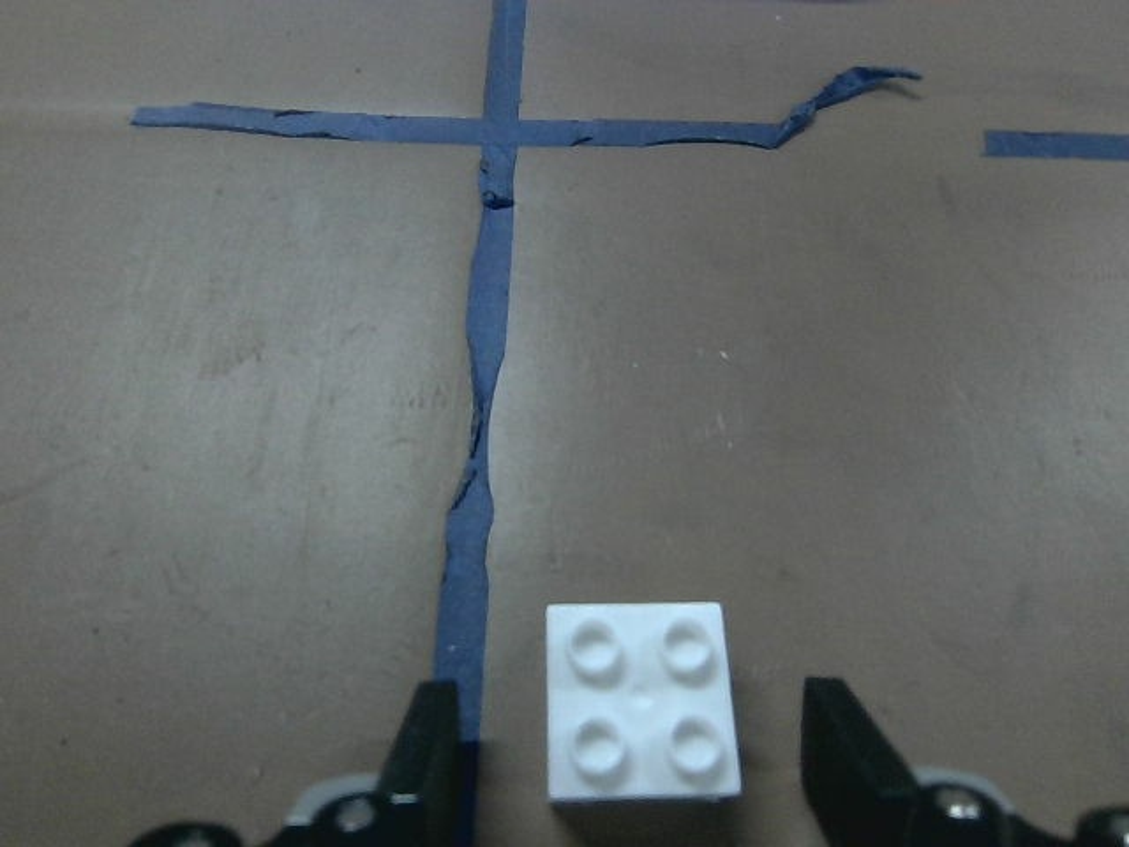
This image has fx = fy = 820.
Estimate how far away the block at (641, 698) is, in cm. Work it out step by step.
Physical size ≈ 3.1 cm
Edges: (639, 604), (645, 798)
Apparent size = √((645 - 639)² + (798 - 604)²) = 194 px
Depth = focal length · physical size / apparent size = 820 · 3.1 / 194 = 13.1 cm
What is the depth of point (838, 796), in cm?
13.3
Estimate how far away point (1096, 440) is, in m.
0.187
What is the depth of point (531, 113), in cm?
23.3
